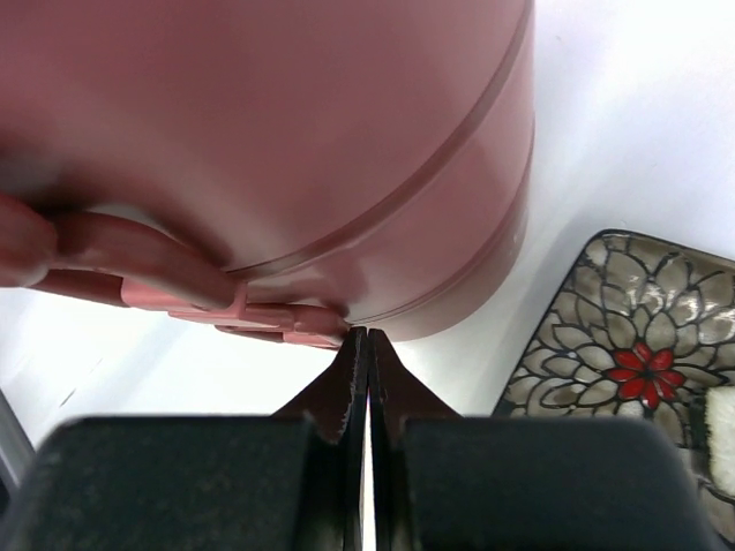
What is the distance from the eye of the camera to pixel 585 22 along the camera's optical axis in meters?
0.26

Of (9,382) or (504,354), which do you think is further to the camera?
(9,382)

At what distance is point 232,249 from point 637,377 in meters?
0.19

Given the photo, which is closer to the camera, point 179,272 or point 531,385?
point 179,272

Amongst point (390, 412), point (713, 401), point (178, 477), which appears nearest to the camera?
point (178, 477)

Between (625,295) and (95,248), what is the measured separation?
20.9 centimetres

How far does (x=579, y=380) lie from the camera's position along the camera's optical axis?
20.7cm

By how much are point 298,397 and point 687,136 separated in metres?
0.24

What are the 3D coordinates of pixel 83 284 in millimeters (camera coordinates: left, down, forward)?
(74, 2, 117)

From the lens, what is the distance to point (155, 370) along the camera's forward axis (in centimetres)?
30.1

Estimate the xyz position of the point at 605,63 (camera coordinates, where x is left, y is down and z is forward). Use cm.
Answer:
(-13.4, -11.9, 25.1)

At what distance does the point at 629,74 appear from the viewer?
9.66 inches

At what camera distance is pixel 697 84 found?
232mm

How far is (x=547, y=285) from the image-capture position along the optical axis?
0.763 feet

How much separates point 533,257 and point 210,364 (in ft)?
0.68

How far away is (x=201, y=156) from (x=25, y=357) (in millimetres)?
360

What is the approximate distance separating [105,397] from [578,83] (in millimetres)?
361

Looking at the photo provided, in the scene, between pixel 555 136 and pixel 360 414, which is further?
pixel 555 136

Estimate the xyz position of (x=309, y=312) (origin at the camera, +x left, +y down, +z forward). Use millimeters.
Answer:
(18, 12, 145)

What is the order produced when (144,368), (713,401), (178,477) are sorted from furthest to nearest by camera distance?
(144,368), (713,401), (178,477)

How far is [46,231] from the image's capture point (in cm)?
7.5

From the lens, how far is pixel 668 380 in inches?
7.75

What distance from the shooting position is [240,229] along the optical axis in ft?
0.34
